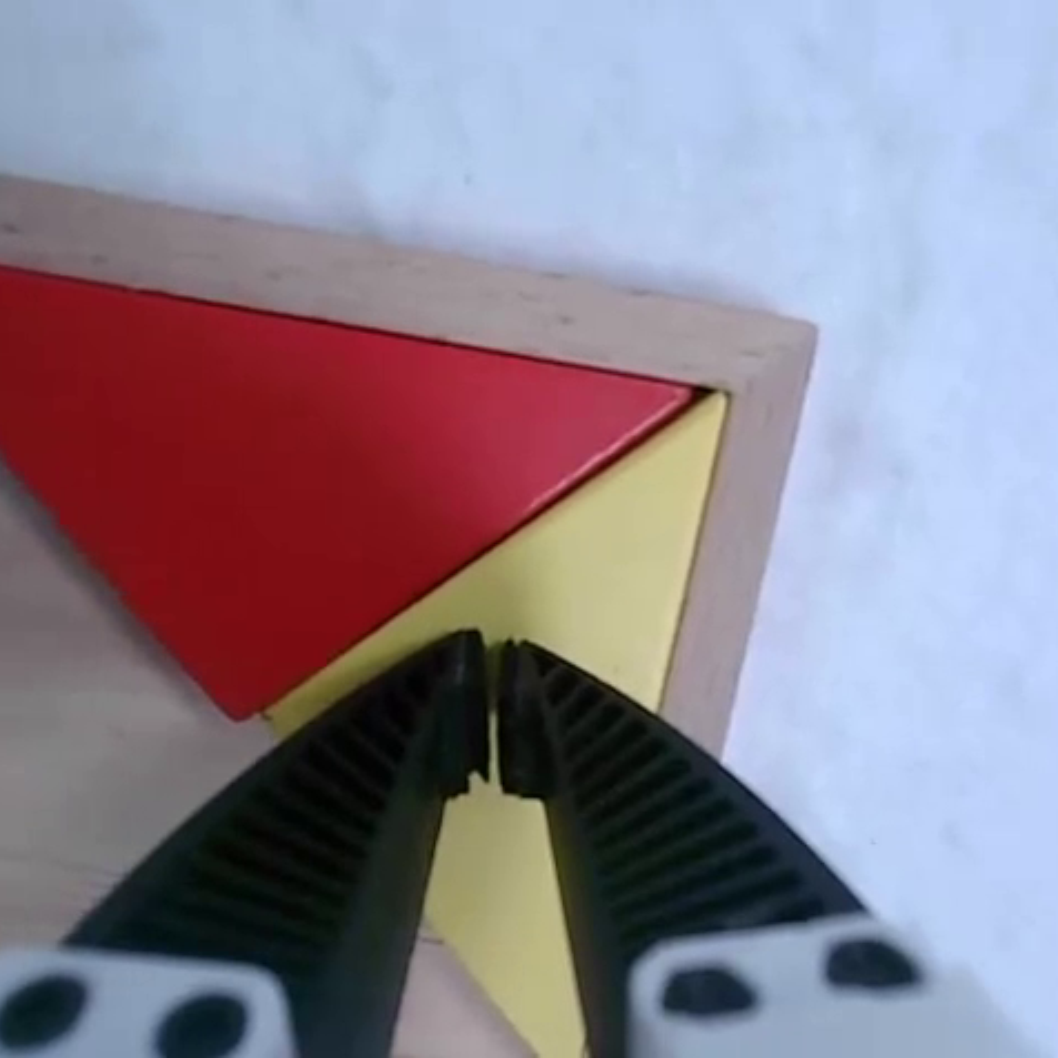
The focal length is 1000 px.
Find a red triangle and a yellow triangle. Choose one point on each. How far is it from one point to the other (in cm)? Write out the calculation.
Red triangle: pixel (272, 478), depth ≈ 12.1 cm
Yellow triangle: pixel (590, 579), depth ≈ 12.9 cm
Offset in the image plane ≈ 4.1 cm
Depth offset = 12.9 − 12.1 = 0.8 cm
Total distance = √(offset in the image plane² + depth offset²) = √(4.1² + 0.8²) = 4.2 cm
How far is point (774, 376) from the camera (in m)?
0.126
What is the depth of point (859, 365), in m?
0.131
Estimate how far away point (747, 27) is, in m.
0.121
